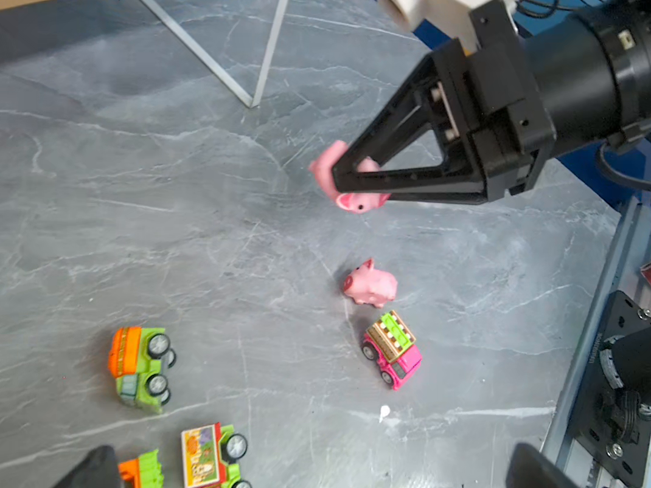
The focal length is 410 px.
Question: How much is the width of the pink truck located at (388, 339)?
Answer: 0.045 m

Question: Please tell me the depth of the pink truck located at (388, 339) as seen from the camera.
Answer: 0.311 m

